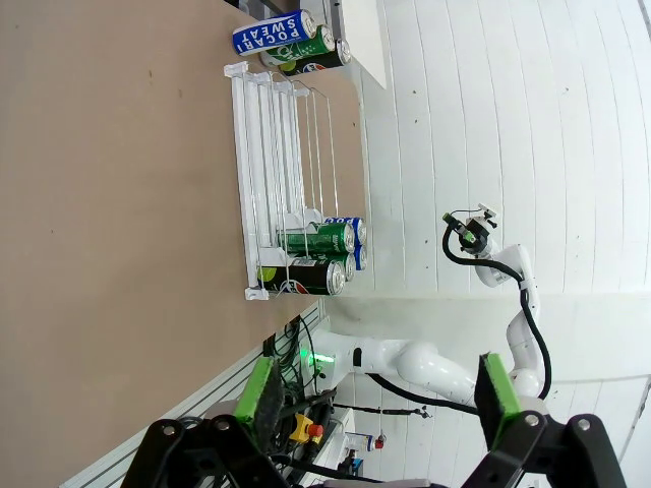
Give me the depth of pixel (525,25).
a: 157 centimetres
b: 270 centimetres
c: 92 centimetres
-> a
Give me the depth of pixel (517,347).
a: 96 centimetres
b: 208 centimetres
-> a
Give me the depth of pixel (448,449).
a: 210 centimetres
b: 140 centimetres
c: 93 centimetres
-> a
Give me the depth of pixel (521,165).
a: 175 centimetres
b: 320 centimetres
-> a
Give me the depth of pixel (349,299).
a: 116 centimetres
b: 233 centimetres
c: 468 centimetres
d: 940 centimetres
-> b
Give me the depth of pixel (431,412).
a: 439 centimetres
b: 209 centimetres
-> b
